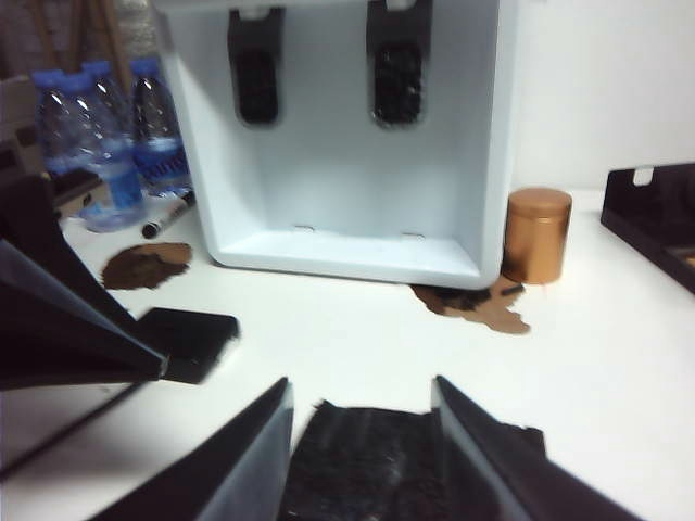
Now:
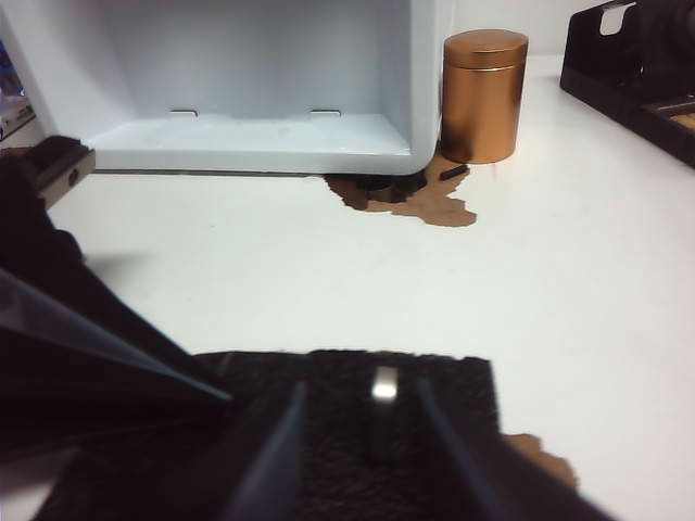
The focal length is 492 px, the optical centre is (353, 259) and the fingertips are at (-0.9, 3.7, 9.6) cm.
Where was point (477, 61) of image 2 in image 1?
[533, 213]
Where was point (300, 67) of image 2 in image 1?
[396, 203]
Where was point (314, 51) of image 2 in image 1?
[408, 193]
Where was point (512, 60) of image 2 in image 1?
[559, 213]
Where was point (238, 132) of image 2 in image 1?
[345, 247]
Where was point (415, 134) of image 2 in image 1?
[484, 260]
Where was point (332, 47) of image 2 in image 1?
[423, 192]
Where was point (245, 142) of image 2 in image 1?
[352, 256]
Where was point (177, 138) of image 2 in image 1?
[300, 249]
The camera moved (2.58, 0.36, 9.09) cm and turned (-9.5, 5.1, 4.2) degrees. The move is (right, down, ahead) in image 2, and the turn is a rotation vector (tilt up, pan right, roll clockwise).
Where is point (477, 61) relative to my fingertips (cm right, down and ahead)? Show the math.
Same point in image 1: (533, 213)
Lens distortion: small
Corrected for the turn = (533, 213) rotated by (9.5, -5.1, -4.2) degrees = (483, 119)
Parallax in y = 119 - 61 = 58 px
Pixels from centre = 119 - 259 = -140 px
Depth = (focal length * move down - pixels from centre * move ahead) / parallax = (492 * 0.36 - (-140) * 9.09) / 58 = (177.12 - (-1272.6)) / 58 = 1449.72 / 58 = 25.0 cm
Right of the camera = (x - centre x) * depth / focal length = (477 - 353) * 25.0 / 492 = 6.3 cm
Down from the camera = (y - centre y) * depth / focal length = (61 - 259) * 25.0 / 492 = -10.1 cm
Offset = (right, down, depth) - fingertips = (6.3, -10.1, 25.0) - (-0.9, 3.7, 9.6) = (7.2, -13.8, 15.4) cm
Between the fingers? no
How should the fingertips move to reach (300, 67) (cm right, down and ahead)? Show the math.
Same point in image 1: (396, 203)
Lens distortion: small
Corrected for the turn = (396, 203) rotated by (9.5, -5.1, -4.2) degrees = (345, 117)
Parallax in y = 117 - 67 = 50 px
Pixels from centre = 117 - 259 = -142 px
Depth = (focal length * move down - pixels from centre * move ahead) / parallax = (492 * 0.36 - (-142) * 9.09) / 50 = (177.12 - (-1290.78)) / 50 = 1467.9 / 50 = 29.4 cm
Right of the camera = (x - centre x) * depth / focal length = (300 - 353) * 29.4 / 492 = -3.2 cm
Down from the camera = (y - centre y) * depth / focal length = (67 - 259) * 29.4 / 492 = -11.5 cm
Offset = (right, down, depth) - fingertips = (-3.2, -11.5, 29.4) - (-0.9, 3.7, 9.6) = (-2.3, -15.2, 19.8) cm
Between the fingers? no
